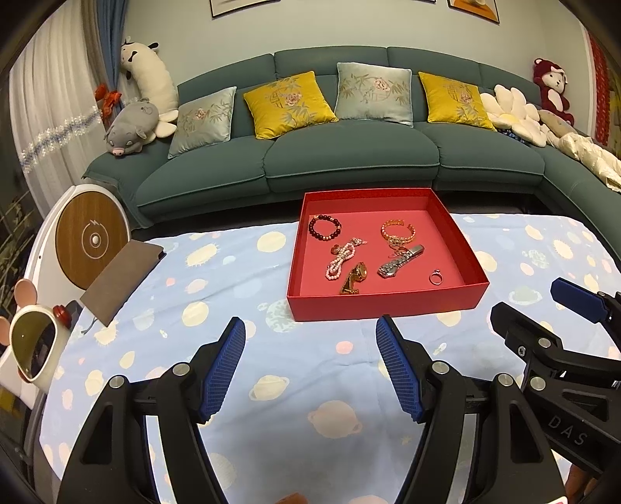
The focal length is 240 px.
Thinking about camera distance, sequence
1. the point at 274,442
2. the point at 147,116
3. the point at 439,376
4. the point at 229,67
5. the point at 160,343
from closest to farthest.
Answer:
the point at 439,376 → the point at 274,442 → the point at 160,343 → the point at 147,116 → the point at 229,67

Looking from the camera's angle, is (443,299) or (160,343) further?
(160,343)

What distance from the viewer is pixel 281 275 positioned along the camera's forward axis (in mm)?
352

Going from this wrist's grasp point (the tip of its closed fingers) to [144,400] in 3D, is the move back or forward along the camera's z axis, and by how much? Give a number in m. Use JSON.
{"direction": "back", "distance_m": 0.071}

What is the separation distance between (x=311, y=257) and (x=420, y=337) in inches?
7.88

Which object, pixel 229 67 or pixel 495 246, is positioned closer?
pixel 495 246

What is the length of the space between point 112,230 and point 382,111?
1.45 metres

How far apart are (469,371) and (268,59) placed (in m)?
1.71

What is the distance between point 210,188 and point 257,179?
20.9cm

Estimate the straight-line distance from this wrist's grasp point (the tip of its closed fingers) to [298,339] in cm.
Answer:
15.3

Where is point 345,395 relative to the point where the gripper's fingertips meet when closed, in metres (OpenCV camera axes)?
(0.034, 0.101, 0.083)

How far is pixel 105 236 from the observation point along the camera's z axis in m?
0.80

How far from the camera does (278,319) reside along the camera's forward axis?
0.30 m

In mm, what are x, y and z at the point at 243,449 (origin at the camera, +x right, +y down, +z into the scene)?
(-68, 186, 177)

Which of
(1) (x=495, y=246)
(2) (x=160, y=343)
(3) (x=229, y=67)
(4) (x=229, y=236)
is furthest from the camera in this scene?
(3) (x=229, y=67)

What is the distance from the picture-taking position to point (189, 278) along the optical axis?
372 mm

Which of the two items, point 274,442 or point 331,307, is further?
point 331,307

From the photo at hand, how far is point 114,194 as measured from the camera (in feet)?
2.90

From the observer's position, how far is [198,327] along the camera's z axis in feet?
0.97

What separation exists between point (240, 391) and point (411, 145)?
964mm

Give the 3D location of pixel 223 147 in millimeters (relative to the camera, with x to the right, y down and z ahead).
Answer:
(-426, -551, 1017)

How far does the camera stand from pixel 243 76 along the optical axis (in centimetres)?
113.3

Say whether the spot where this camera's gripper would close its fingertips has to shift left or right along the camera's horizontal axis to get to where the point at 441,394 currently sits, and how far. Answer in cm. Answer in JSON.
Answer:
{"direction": "right", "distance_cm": 4.2}

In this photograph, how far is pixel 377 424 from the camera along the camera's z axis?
18.5 cm

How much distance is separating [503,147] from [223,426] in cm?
134.3

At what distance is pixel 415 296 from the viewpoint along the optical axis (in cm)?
24.2

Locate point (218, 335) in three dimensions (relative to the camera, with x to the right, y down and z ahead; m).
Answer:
(-0.120, 0.097, 0.284)
